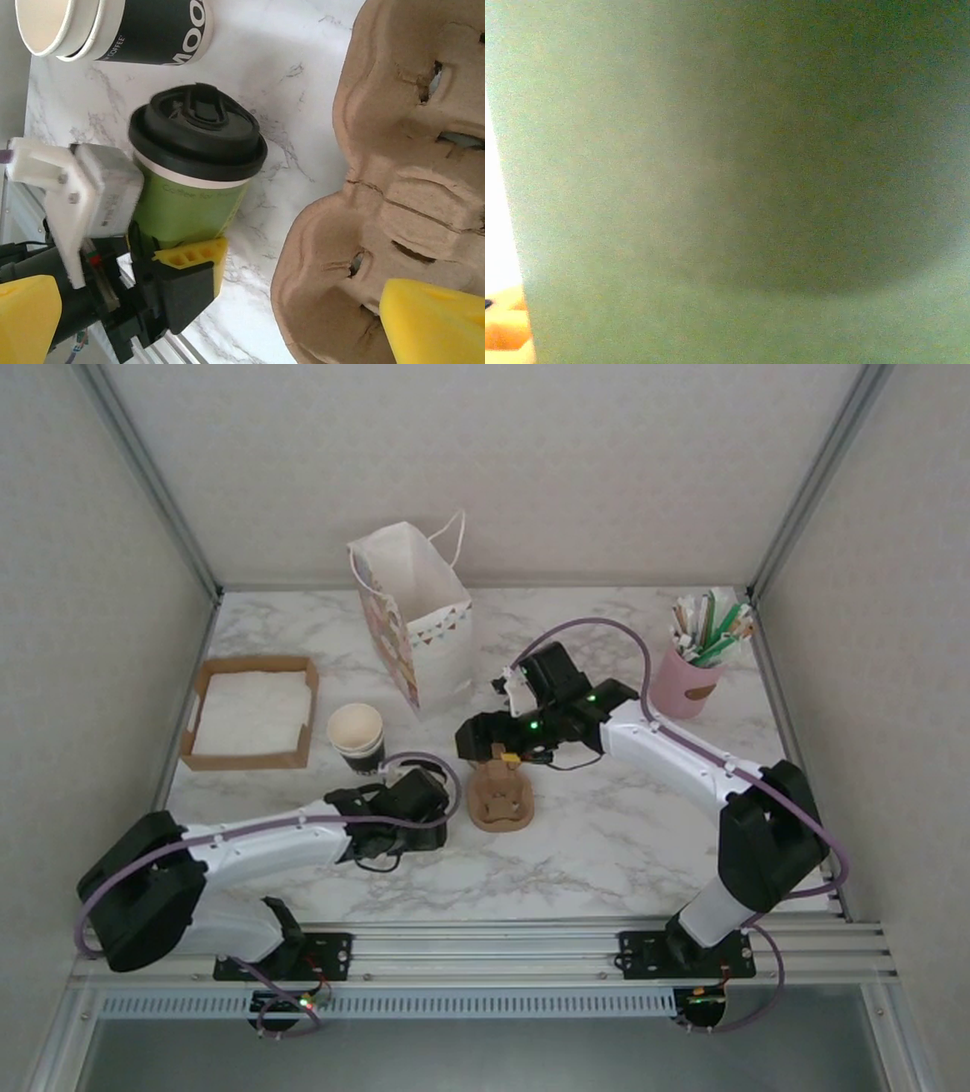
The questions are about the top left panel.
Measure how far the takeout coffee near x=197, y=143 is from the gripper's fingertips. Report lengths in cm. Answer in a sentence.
The gap from the gripper tips to the takeout coffee near x=197, y=143 is around 9.2 cm.
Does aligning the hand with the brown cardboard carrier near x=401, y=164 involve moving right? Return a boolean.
True
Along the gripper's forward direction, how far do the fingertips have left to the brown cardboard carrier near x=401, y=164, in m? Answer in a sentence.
Counting only the direction the gripper points, the brown cardboard carrier near x=401, y=164 is ahead of the jaw tips by 0.063 m.
